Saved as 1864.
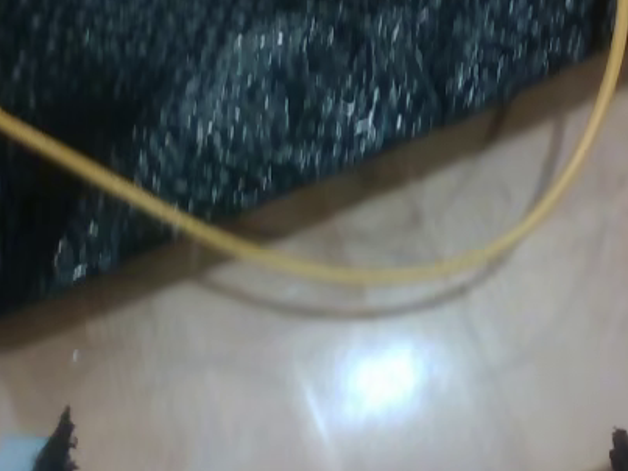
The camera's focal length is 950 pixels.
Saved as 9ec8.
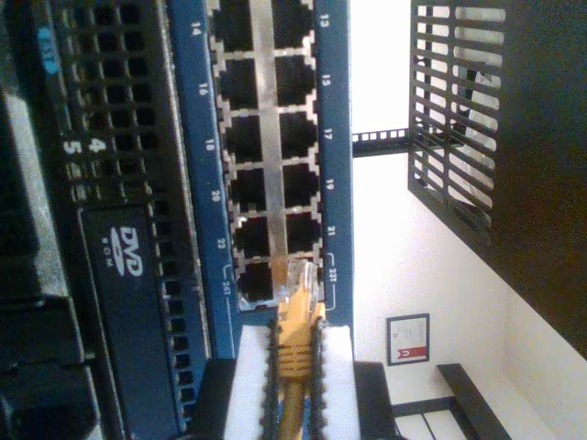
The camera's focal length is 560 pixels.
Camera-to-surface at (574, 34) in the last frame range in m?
0.297
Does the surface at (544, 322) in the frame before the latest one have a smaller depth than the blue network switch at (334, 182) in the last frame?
no
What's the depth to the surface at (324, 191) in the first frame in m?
0.418
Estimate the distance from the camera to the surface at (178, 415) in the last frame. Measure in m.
0.160
